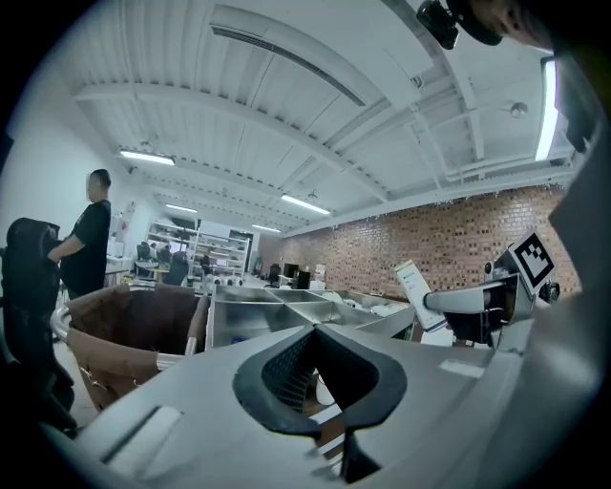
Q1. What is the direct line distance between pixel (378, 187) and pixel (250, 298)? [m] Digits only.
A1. 2.81

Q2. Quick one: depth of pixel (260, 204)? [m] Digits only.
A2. 4.26

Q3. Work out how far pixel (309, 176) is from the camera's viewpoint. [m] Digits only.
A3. 2.61

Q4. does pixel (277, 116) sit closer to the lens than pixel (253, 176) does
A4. yes

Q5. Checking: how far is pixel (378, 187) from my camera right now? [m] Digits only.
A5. 2.48

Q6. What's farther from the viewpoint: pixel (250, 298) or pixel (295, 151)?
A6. pixel (295, 151)

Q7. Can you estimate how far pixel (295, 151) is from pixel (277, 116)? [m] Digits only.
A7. 0.65

